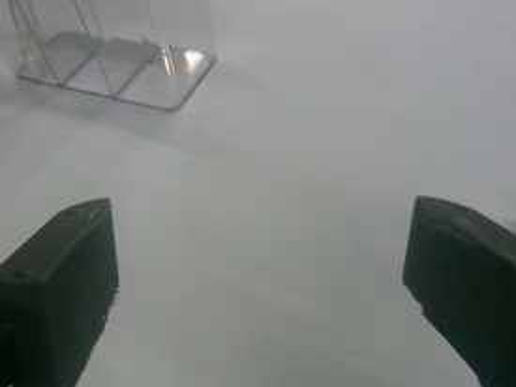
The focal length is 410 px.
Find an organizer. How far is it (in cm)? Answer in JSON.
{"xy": [107, 47], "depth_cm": 21.2}
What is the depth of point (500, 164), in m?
0.190
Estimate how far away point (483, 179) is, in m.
0.186
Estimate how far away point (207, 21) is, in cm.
23.6
